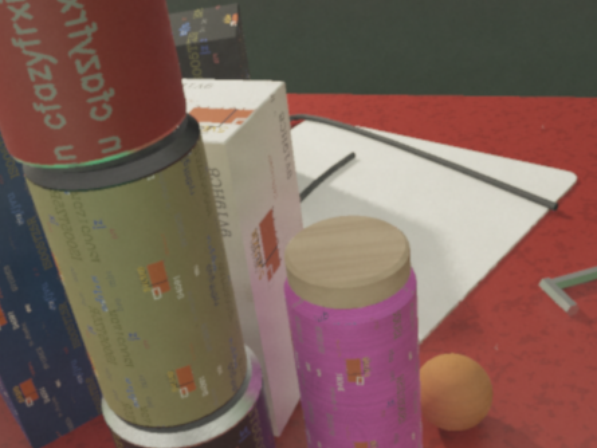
Query: How far is the ball at [455, 392] from me, looking through this camera (centimeters)?
Result: 40.7 cm, roughly.
Query: camera to the can at [148, 279] distance pls
[centimeters]
Result: Its depth is about 26.1 cm.
Query: Say how far the ball at [455, 392] is from the hex key at [589, 276]. [centimeters]
Result: Best guess: 17.3 cm.
Query: Checking: how far is the hex key at [589, 276] from my camera right now (centimeters)?
Result: 52.6 cm or so.
Query: Looking at this photo, what's the depth of pixel [358, 27] (centimeters)?
Result: Roughly 102.9 cm.
Query: What's the distance from my viewpoint to pixel [220, 431] (centimeters)?
Result: Around 30.6 cm.
Query: Along the viewing direction, how far away is pixel [24, 211] (centimeters)?
Result: Its depth is about 38.5 cm.
